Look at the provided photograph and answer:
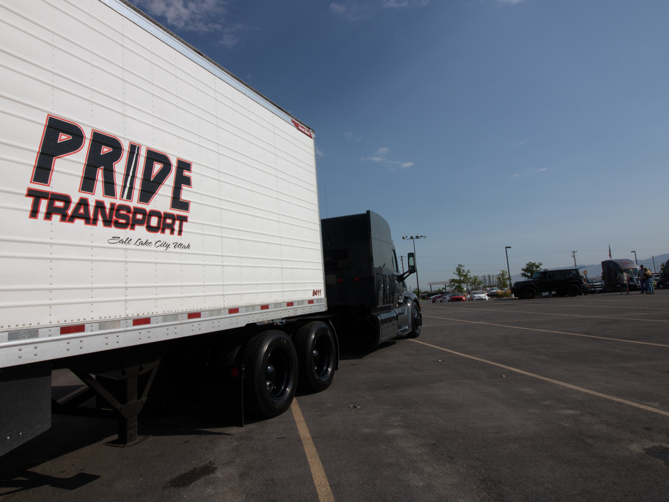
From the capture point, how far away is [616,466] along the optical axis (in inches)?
130

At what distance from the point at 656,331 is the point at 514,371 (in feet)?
18.5

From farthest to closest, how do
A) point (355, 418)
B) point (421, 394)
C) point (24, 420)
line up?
point (421, 394) → point (355, 418) → point (24, 420)

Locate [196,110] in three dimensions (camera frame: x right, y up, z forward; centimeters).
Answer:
(-157, 159, 437)

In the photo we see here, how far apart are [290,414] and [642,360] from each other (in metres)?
6.32

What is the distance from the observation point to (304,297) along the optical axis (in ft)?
20.0

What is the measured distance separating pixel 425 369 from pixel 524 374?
168 centimetres

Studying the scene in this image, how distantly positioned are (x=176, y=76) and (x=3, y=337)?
9.91 feet

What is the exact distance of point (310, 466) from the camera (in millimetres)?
3561

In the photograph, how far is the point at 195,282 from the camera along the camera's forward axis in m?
3.98

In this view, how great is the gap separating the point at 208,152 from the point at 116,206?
1.43 meters

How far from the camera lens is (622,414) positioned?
4497mm

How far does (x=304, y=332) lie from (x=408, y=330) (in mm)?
5767

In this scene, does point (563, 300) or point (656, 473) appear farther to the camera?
point (563, 300)

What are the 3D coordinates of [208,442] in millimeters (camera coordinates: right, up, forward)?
(-1402, -2116, 4267)

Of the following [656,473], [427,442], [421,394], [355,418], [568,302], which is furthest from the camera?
[568,302]

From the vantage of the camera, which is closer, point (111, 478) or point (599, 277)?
point (111, 478)

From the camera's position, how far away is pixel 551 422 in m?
4.38

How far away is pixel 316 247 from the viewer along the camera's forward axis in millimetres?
6697

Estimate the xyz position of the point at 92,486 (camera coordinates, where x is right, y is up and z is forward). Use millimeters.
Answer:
(-2109, -2049, 3325)

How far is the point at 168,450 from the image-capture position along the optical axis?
404 cm

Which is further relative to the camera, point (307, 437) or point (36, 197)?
point (307, 437)

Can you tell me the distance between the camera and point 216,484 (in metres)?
3.29
